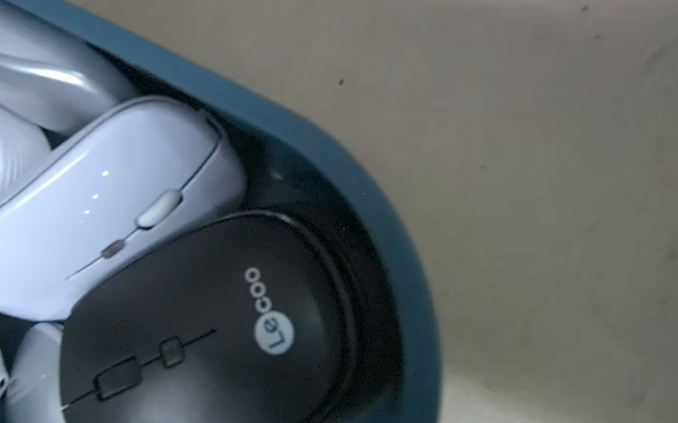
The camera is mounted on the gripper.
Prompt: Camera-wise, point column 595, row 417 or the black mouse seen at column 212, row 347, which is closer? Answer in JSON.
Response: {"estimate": "black mouse seen at column 212, row 347"}

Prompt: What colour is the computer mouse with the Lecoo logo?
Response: The mouse with the Lecoo logo is black.

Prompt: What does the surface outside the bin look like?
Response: It is a plain, greyish-beige surface with a few small dark specks.

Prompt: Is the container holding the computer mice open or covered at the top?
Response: It is open at the top.

